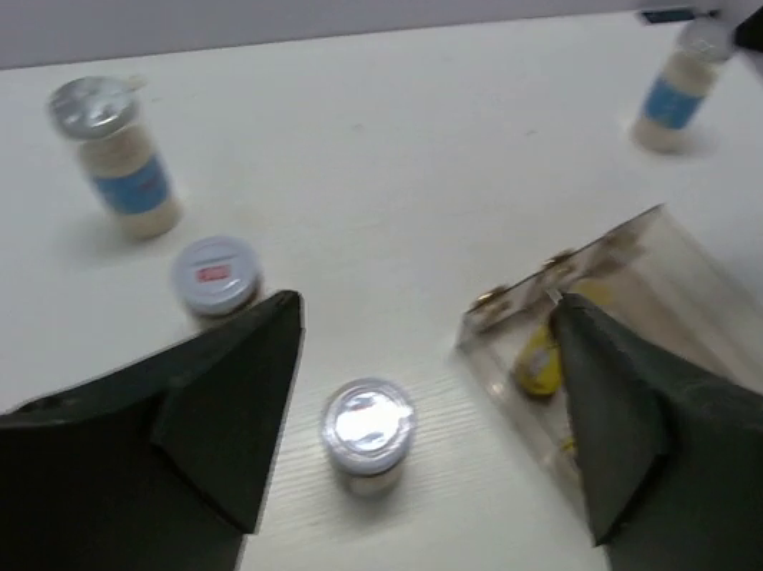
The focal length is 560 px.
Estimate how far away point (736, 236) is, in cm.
62.8
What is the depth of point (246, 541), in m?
0.41
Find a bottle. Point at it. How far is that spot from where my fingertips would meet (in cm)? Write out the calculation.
Where the fingertips would meet: at (427, 304), depth ≈ 14.9 cm
Bottle: at (93, 108), depth ≈ 42.1 cm
Ahead = object depth - fingertip depth = 42.1 - 14.9 = 27.2 cm
Right of the fingertips ≈ -26.3 cm
Down from the fingertips ≈ -11.8 cm
Distance = √(ahead² + right² + down²) = √(27.2² + (-26.3)² + (-11.8)²) = 39.6 cm
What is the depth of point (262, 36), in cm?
70.4
